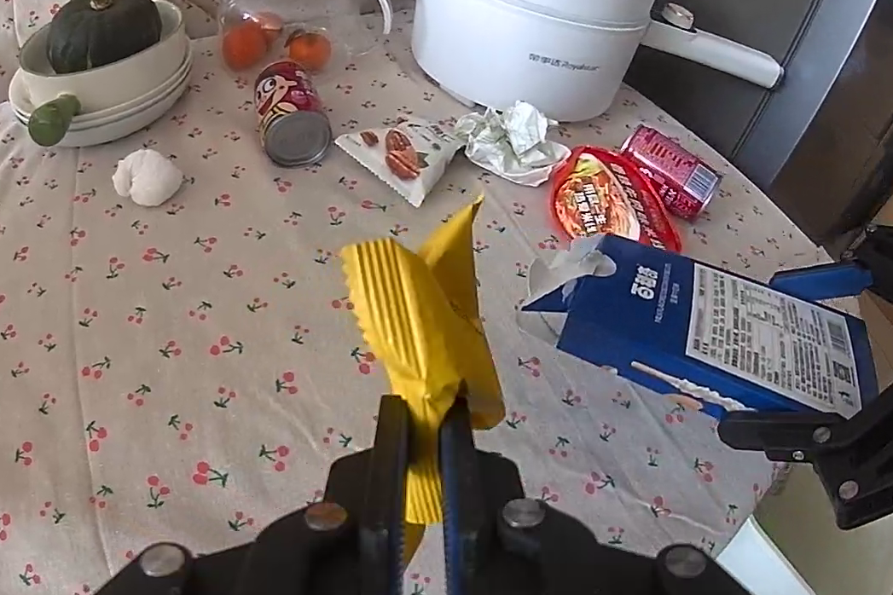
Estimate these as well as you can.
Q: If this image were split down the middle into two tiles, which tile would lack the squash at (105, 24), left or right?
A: right
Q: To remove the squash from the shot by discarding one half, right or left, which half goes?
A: left
